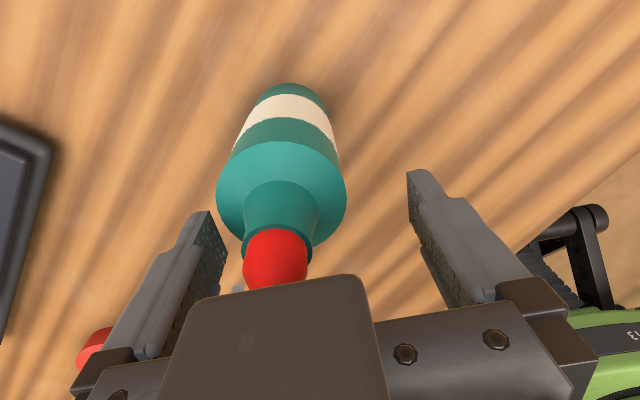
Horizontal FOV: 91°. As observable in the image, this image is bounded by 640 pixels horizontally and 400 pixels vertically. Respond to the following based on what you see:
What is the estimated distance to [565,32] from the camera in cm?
23.0

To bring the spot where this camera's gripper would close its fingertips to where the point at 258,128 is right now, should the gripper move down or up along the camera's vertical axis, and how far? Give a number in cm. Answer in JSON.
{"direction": "up", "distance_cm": 4.1}

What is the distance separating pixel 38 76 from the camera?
0.228 meters

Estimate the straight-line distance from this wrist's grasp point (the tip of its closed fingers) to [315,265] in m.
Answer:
0.185

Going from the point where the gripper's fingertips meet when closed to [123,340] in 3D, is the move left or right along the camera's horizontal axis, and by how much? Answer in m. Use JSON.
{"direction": "left", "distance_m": 0.053}

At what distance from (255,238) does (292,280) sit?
2.1 centimetres

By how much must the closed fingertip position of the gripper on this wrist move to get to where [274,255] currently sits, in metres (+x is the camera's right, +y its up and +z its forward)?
(-0.010, -0.010, -0.058)

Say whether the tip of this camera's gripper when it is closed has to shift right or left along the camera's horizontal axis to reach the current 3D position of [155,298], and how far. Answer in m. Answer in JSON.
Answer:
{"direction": "left", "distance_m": 0.050}

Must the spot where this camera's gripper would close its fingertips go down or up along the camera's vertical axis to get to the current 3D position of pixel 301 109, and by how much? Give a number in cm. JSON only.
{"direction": "up", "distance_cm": 5.8}

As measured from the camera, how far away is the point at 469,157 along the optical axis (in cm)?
27.7

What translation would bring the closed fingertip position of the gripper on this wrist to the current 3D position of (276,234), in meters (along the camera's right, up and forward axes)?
(-0.011, -0.004, -0.050)

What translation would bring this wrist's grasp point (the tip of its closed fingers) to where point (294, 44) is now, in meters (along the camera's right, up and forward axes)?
(-0.014, 0.117, 0.067)

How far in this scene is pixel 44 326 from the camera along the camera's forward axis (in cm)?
35.9

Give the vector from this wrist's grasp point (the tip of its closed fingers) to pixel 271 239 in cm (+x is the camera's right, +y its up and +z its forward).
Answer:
(-1.2, -0.6, -5.3)

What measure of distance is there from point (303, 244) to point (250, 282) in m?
0.023

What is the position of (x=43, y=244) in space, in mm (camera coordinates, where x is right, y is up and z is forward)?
(-263, -42, 302)

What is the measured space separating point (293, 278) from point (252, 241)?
2.1 centimetres

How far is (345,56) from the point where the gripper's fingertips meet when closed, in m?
0.135

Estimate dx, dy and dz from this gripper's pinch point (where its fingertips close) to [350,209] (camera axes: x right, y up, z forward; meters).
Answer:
(0.033, -0.002, 0.141)

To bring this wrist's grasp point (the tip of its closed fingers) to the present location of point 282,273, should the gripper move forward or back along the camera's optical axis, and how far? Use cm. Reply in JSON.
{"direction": "back", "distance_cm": 6.0}
